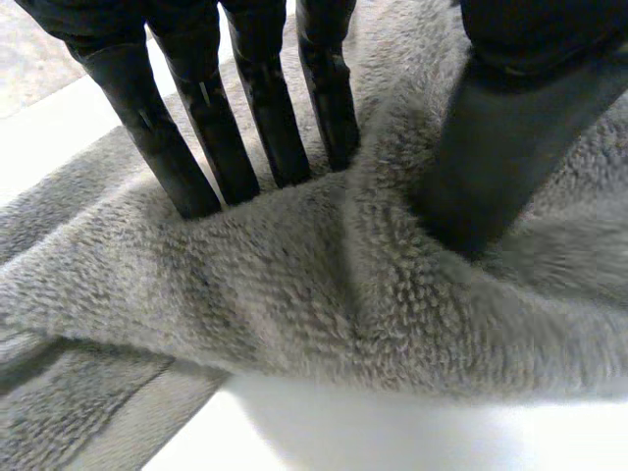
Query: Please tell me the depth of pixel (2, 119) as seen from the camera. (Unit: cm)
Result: 58.9 centimetres
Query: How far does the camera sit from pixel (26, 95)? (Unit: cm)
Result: 59.8 centimetres
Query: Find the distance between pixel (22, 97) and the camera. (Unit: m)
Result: 0.597 metres
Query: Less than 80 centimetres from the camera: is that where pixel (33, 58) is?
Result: yes
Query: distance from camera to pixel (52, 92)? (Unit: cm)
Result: 61.7 centimetres
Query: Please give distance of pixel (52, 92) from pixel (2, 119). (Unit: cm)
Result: 8.2 centimetres
